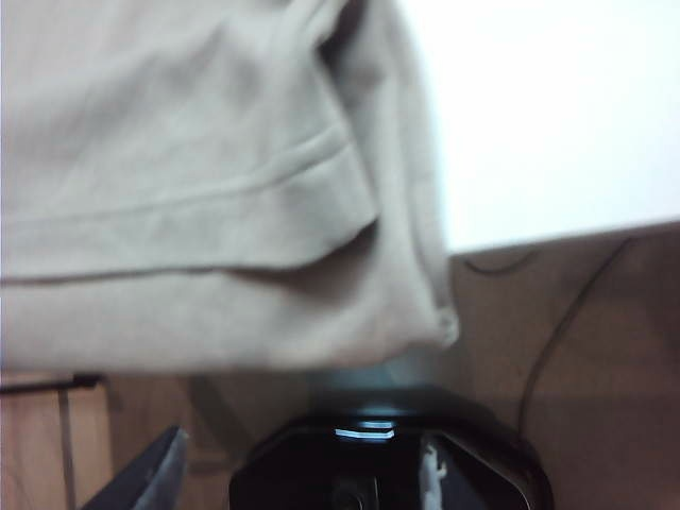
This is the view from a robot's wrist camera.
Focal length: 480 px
Gripper aimed at the beige cloth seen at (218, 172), within 2.1cm? -> no
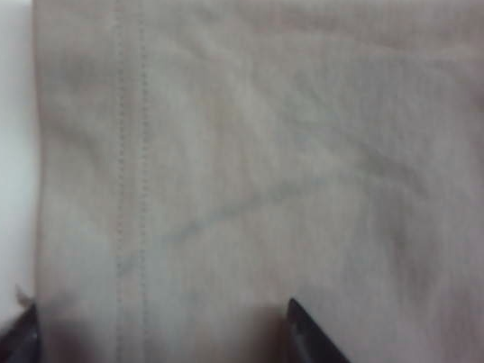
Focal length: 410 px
Gripper aimed at the beige cloth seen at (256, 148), within 2cm? -> no
